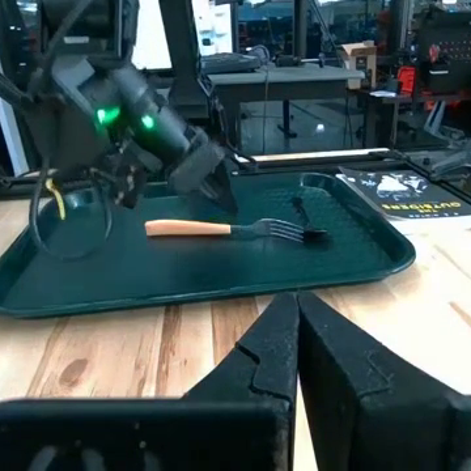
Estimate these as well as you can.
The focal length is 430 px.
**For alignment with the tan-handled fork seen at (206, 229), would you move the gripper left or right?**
left

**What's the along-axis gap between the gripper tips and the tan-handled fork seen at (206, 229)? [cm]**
41.8 cm

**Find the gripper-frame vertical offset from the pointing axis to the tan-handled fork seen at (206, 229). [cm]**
12.7 cm down

